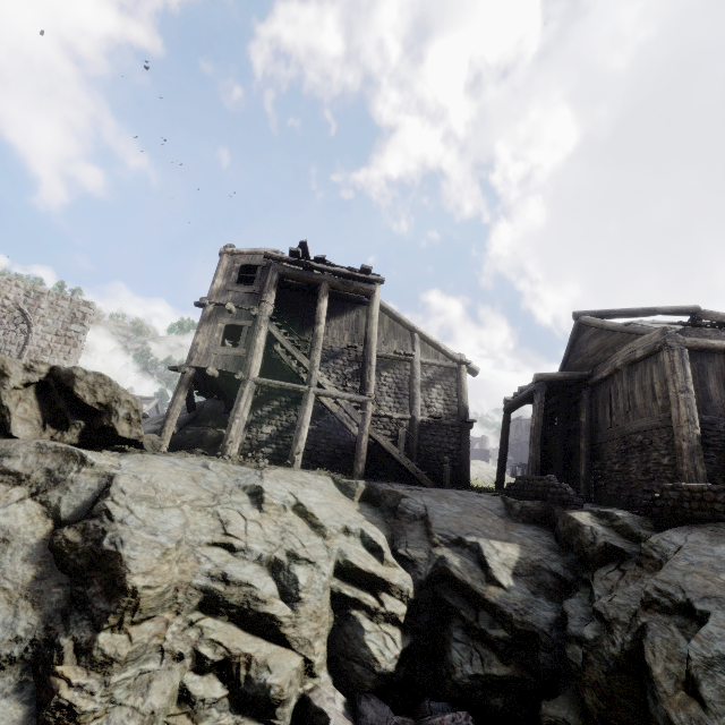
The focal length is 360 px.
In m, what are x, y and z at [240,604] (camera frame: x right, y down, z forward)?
(-2.32, 4.61, 6.91)

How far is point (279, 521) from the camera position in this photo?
8.63 metres

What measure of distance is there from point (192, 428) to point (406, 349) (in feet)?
33.1

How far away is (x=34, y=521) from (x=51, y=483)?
0.74 metres

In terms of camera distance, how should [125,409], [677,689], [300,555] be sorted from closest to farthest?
[677,689] < [300,555] < [125,409]

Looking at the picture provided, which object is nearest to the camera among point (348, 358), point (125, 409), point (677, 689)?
point (677, 689)

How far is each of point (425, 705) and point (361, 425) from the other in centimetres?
819

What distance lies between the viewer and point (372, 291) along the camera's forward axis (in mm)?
15945

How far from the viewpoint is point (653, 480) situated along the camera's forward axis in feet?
35.9

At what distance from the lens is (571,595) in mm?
8016

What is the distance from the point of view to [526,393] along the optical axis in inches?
658

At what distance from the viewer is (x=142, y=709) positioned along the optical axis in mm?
5500

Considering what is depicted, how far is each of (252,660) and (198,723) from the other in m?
1.05

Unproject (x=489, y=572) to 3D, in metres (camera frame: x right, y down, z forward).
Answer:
(2.96, 4.89, 8.43)

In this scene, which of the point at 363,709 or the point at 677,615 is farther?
the point at 363,709

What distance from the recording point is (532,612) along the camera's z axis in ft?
25.4

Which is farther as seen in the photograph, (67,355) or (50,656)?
(67,355)

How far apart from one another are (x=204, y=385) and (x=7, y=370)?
726 cm

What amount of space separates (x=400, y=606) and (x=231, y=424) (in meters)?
8.01

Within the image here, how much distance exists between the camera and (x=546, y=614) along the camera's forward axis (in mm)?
7734

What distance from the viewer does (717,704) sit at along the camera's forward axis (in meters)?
3.93

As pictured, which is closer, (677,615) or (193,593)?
(677,615)

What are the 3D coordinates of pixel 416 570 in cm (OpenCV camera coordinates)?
(136, 525, 915)
